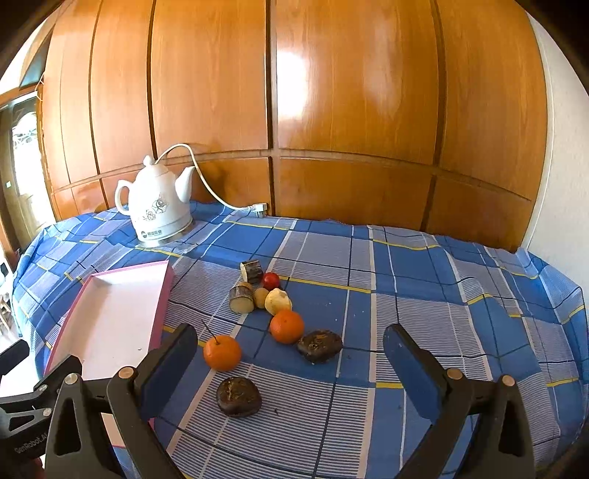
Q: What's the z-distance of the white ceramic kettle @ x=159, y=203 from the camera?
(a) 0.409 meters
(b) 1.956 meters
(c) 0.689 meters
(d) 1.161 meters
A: a
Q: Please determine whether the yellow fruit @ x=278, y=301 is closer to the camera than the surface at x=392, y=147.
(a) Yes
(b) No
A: a
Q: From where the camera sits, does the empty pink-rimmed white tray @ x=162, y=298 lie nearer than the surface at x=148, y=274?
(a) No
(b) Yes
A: b
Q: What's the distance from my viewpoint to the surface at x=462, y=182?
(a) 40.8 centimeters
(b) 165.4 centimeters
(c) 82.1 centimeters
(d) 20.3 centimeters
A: a
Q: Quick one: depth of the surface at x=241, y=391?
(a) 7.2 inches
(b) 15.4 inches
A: a
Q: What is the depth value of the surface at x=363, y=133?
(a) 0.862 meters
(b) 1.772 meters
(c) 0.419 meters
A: c
